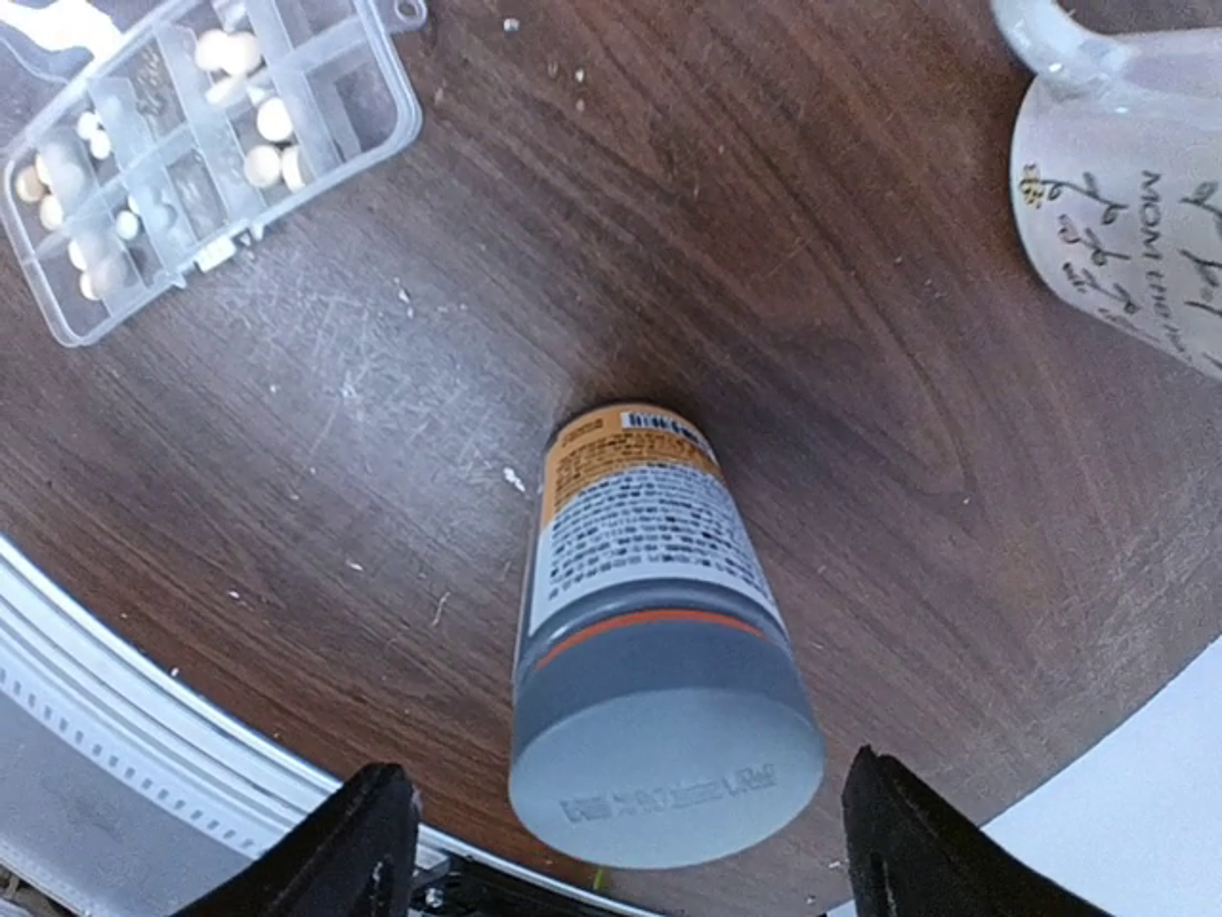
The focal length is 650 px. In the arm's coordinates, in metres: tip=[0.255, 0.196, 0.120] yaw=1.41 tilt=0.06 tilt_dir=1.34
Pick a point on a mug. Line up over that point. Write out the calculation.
Mug: pixel (1117, 132)
Going straight down, the gripper lands at: (630, 800)
Gap right in the picture ≈ 0.114 m
Gap up in the picture ≈ 0.109 m
Picture right, in the arm's axes = (cos(yaw), sin(yaw)) = (cos(1.41), sin(1.41)) = (0.160, 0.987)
Picture up, in the arm's axes = (-sin(yaw), cos(yaw)) = (-0.987, 0.160)
Move = gap right × picture right + gap up × picture up = 0.114 × (0.160, 0.987) + 0.109 × (-0.987, 0.160) = (-0.089, 0.130) m
New position = tip + move = (0.255, 0.196) + (-0.089, 0.130) = (0.166, 0.326) m
Distance to move = √((-0.089)² + 0.130²) = 0.158 m
Lined up before moving (within 0.02 m)? 0.158 ≥ 0.02, so no
